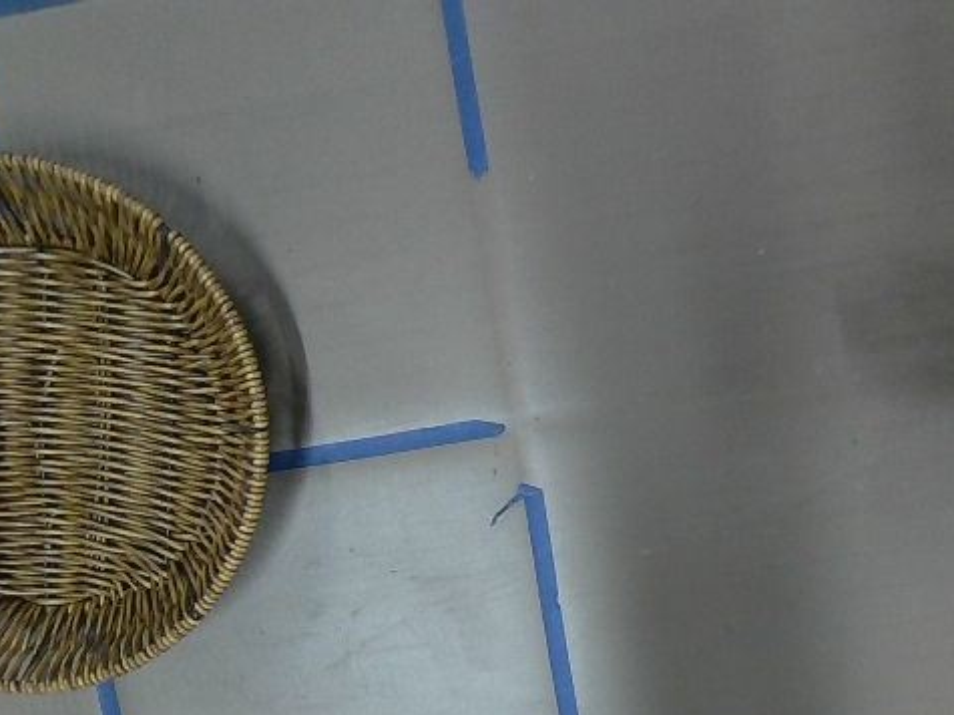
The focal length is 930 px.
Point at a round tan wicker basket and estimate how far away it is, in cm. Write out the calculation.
Position in the image: (83, 342)
Opposite edges: (92, 177), (92, 683)
Size in the image = 683 − 177 = 506 px
Actual size ≈ 23.5 cm
Distance from the camera = focal length × actual size ÷ size in the image = 930 × 23.5 ÷ 506 = 43.2 cm
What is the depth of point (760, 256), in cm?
44.7
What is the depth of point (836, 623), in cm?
46.7
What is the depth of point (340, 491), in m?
0.47
